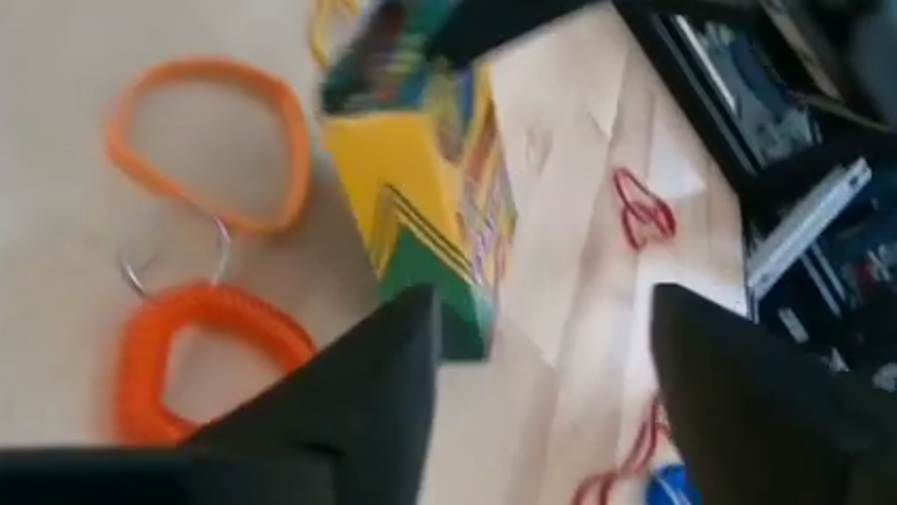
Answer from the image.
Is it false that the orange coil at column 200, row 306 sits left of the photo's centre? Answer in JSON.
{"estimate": "no"}
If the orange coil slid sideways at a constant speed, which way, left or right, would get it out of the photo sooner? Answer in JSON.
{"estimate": "left"}
